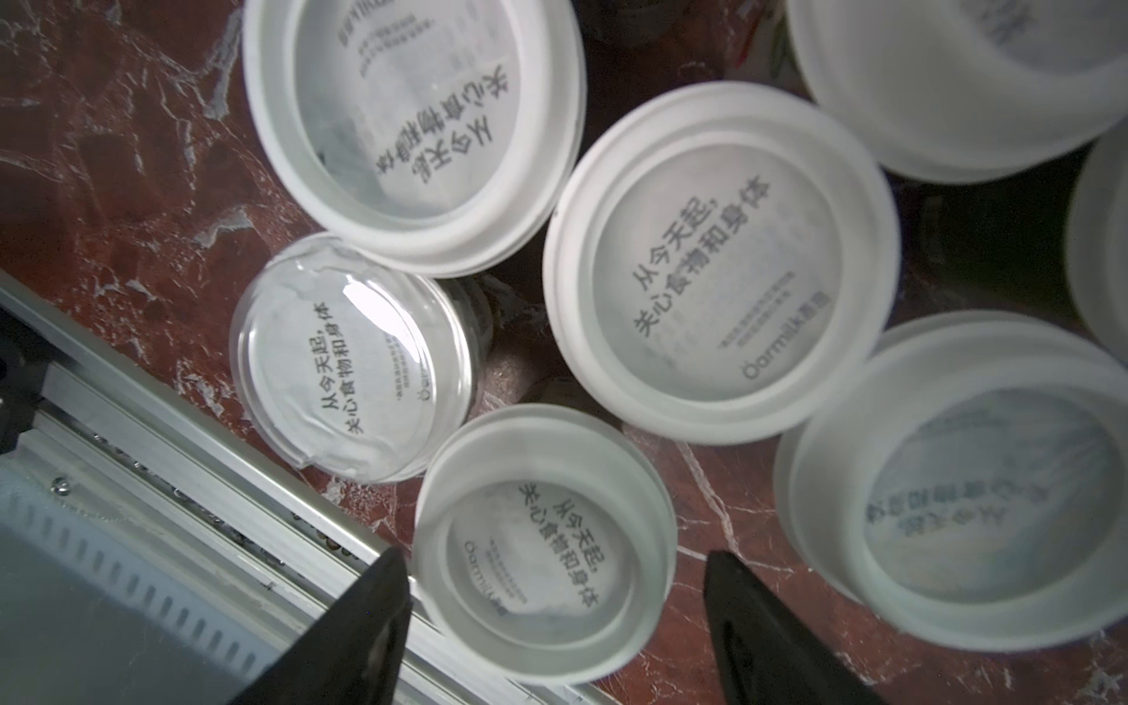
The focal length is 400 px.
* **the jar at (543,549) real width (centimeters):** 6.8
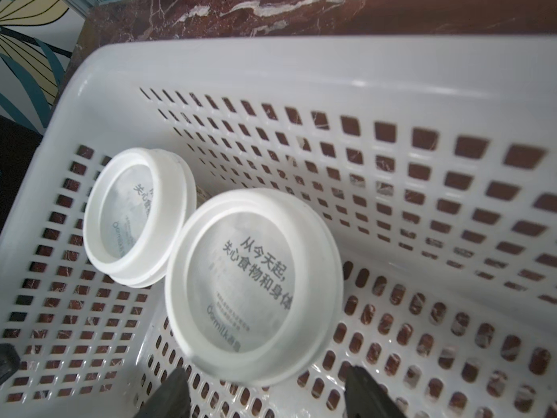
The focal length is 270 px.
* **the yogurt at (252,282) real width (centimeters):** 7.0
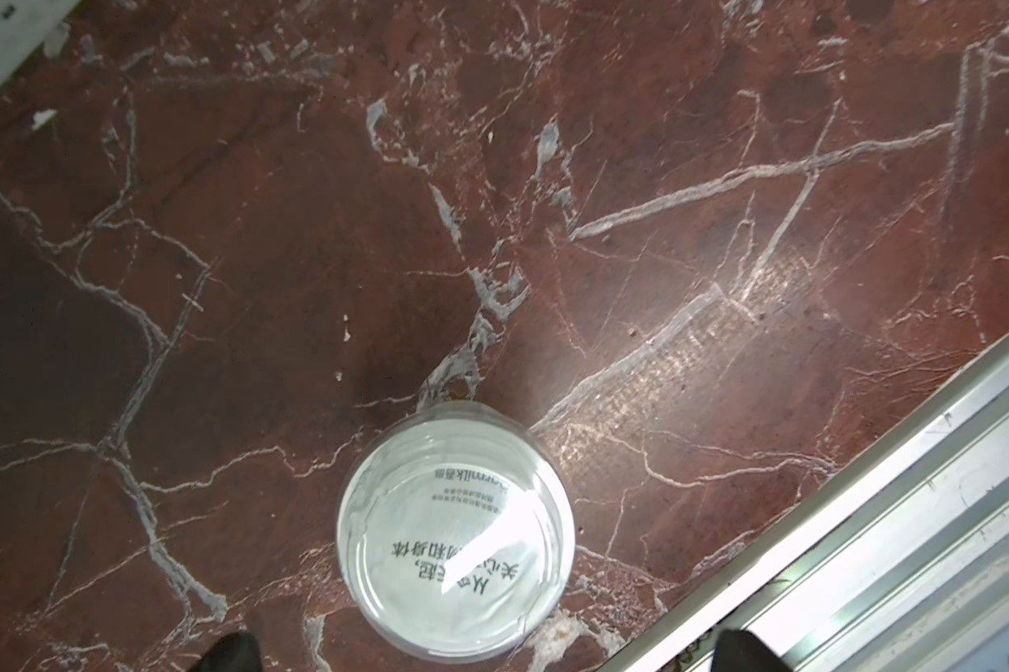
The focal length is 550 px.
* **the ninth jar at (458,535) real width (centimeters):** 7.1
